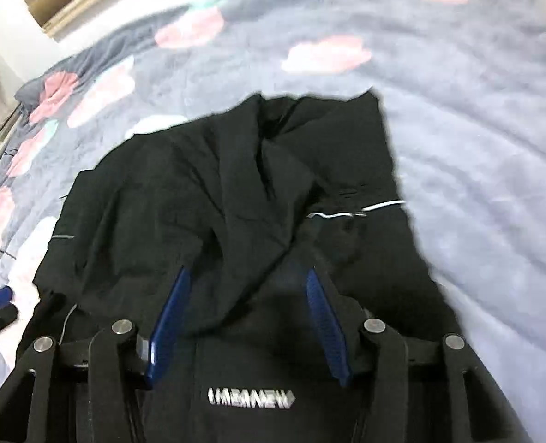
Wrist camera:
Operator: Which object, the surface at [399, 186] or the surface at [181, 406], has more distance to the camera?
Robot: The surface at [399, 186] is the more distant one.
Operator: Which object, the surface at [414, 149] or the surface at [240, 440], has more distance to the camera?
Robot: The surface at [414, 149] is the more distant one.
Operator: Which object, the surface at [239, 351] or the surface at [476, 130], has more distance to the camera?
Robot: The surface at [476, 130] is the more distant one.
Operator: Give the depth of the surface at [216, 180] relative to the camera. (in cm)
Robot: The camera is 25.2 cm from the surface at [216, 180].
